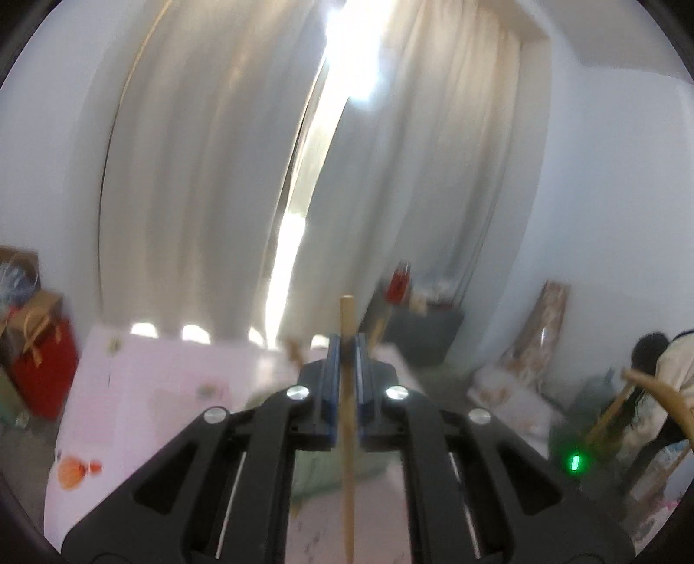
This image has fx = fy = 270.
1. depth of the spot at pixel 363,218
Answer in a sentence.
The range from the camera to the spot at pixel 363,218 is 1.21 meters.
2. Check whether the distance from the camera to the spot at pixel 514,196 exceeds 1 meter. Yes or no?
yes
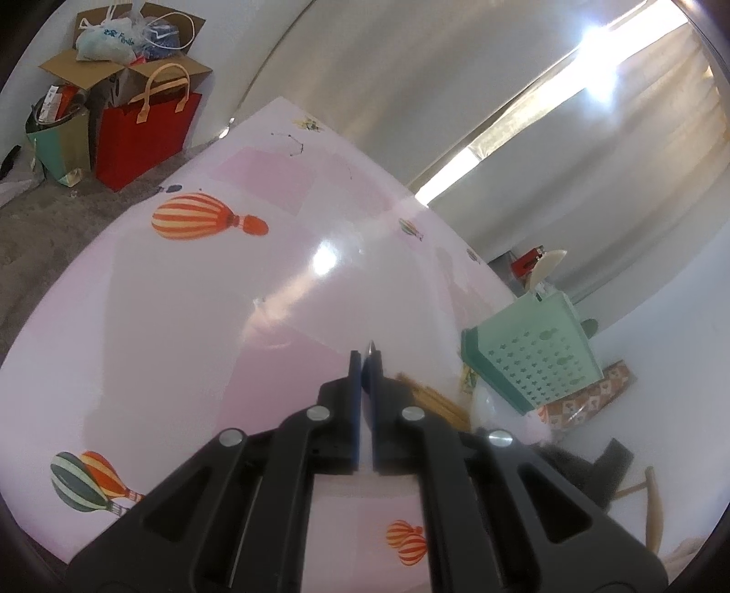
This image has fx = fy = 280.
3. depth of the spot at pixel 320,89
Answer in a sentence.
The range from the camera to the spot at pixel 320,89 is 0.89 meters.
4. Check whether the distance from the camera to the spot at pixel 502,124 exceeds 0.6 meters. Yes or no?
yes
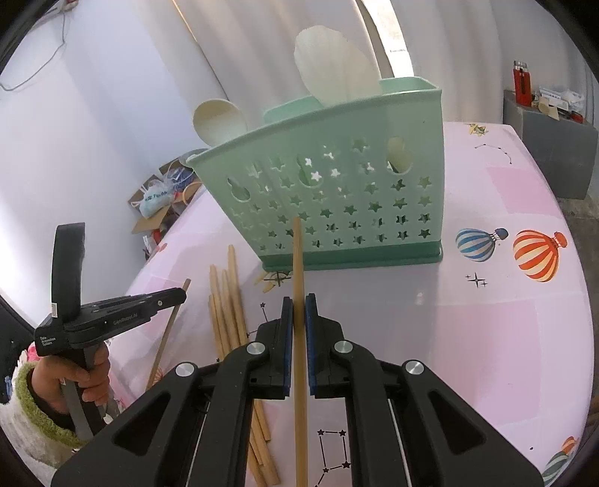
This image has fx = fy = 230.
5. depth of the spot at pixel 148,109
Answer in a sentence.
The range from the camera to the spot at pixel 148,109 is 0.88 meters.
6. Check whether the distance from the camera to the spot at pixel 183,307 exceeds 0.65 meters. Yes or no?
no
